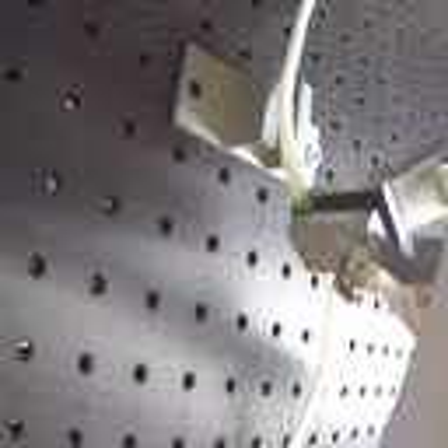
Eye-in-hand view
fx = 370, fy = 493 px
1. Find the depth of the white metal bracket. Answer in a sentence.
Looking through the camera, the white metal bracket is about 16.0 centimetres away.
